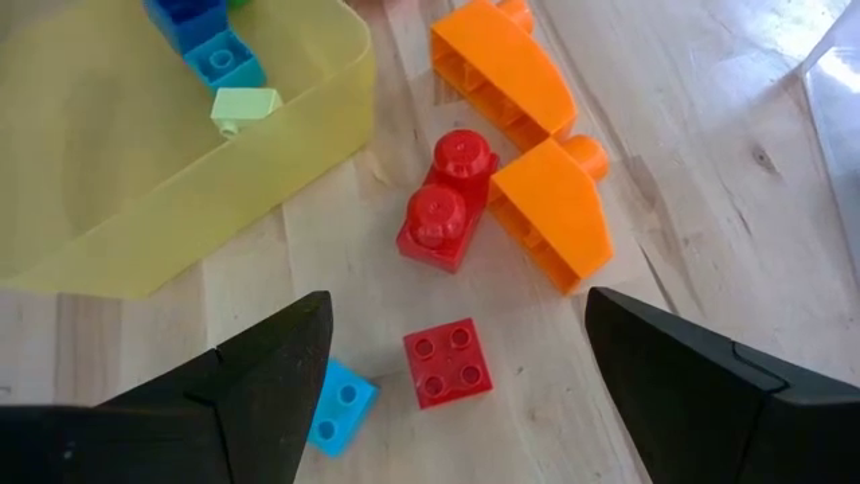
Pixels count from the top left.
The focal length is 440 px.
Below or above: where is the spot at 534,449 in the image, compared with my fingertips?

below

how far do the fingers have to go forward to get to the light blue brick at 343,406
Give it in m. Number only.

0.050

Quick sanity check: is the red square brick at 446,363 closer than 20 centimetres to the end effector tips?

yep

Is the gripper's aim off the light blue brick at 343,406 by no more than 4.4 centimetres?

nope

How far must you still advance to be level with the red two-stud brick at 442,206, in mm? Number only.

92

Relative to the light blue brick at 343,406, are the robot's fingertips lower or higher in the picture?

higher

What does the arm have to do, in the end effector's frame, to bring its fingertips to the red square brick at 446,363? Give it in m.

0.003 to the left, 0.059 down, 0.060 forward

